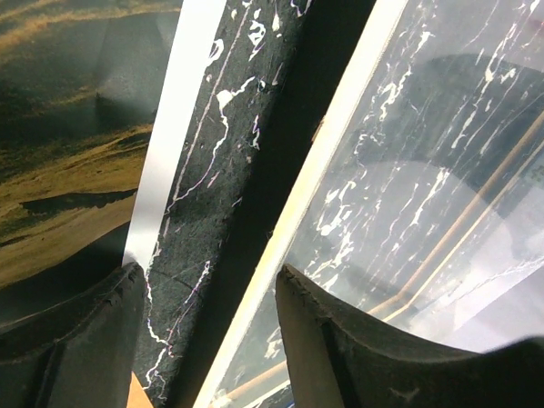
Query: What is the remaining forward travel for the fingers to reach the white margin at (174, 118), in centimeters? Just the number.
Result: 1.3
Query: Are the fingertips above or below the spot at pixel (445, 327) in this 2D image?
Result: above
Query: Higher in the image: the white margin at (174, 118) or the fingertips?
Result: the white margin at (174, 118)
